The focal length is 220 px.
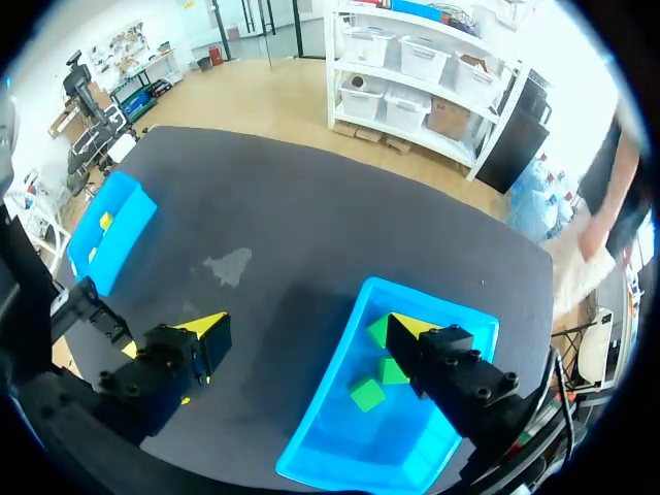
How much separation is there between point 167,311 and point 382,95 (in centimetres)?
144.4

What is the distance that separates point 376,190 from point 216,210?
0.860 feet

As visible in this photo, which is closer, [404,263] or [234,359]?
[234,359]

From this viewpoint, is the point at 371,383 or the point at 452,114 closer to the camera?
the point at 371,383

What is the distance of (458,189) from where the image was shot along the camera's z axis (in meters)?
1.173

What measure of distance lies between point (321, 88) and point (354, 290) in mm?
2230

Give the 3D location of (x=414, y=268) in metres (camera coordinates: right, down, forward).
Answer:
(0.130, 0.038, 0.271)

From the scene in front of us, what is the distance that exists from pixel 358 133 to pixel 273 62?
2.265m

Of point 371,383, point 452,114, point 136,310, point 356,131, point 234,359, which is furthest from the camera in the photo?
point 356,131

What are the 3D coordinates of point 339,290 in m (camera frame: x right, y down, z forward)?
(0.028, 0.062, 0.266)

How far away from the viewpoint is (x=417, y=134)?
3.934ft

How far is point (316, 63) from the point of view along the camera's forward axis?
220.9 cm

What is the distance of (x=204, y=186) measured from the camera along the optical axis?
14.08 inches

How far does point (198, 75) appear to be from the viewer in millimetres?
2522

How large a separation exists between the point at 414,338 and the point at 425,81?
4.361 feet

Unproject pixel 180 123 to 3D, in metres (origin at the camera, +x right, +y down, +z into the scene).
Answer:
(-1.465, -1.269, 1.763)

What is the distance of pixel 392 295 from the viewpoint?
0.645ft

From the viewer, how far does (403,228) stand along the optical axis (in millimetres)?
299

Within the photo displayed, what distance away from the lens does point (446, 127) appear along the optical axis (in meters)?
1.124

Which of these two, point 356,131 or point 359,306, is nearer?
point 359,306

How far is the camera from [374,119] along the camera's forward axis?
1.279 metres

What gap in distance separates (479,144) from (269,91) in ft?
6.602

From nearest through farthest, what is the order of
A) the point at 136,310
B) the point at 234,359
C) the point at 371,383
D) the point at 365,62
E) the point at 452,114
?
1. the point at 371,383
2. the point at 234,359
3. the point at 136,310
4. the point at 365,62
5. the point at 452,114
